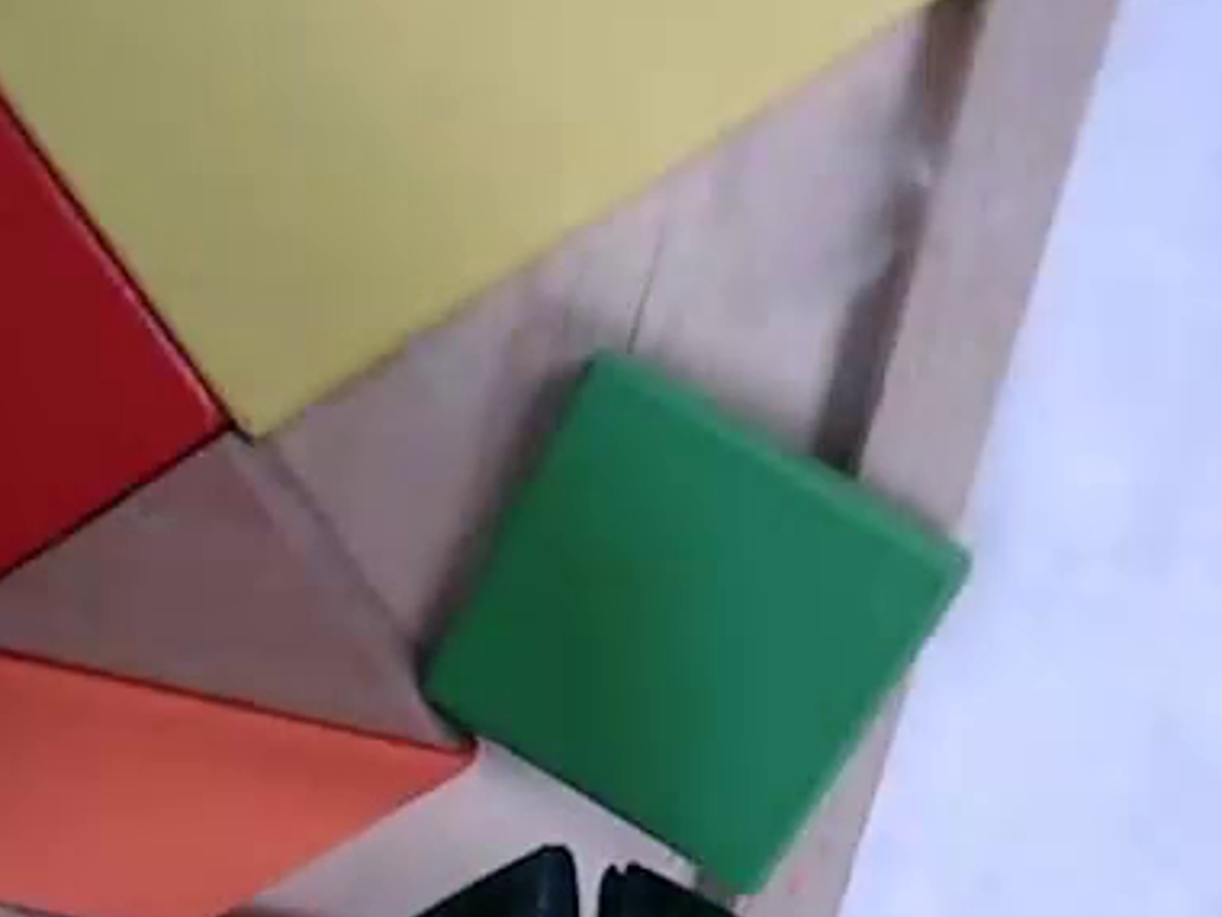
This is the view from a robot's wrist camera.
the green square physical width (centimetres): 4
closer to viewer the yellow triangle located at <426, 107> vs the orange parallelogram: yellow triangle
